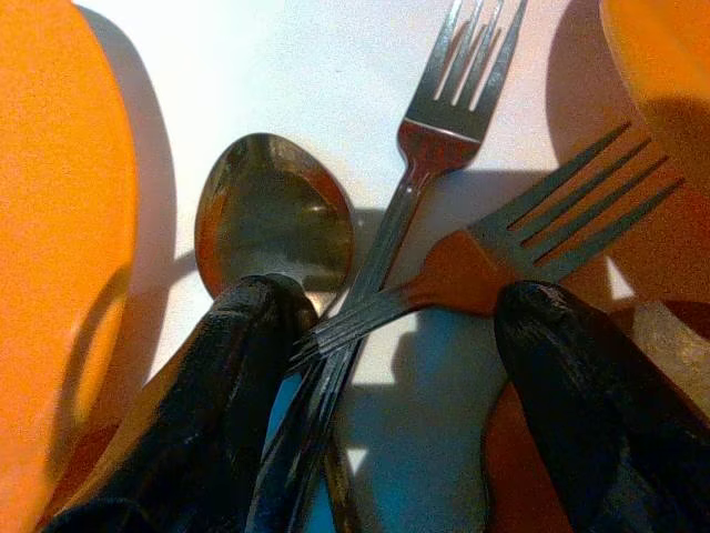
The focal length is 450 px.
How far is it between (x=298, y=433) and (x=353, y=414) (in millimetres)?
13

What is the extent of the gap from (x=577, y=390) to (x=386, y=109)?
9.2cm

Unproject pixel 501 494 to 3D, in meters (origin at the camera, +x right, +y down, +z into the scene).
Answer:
(0.030, 0.048, 0.094)

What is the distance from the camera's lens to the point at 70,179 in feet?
0.368

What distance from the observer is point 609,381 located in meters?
0.066

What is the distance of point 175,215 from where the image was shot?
0.115 metres

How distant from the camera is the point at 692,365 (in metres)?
0.096

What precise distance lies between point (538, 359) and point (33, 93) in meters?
0.141

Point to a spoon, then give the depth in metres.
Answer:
(272, 217), 0.115 metres

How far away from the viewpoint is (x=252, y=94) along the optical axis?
0.135 m

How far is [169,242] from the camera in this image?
113mm

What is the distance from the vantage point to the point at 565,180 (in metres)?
0.118

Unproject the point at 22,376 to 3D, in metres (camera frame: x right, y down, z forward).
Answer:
(-0.068, 0.023, 0.092)

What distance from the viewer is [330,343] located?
104mm

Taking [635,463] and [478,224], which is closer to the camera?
[635,463]

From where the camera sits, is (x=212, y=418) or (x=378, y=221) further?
(x=378, y=221)

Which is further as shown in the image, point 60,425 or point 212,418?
point 60,425

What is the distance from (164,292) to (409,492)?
0.073 metres
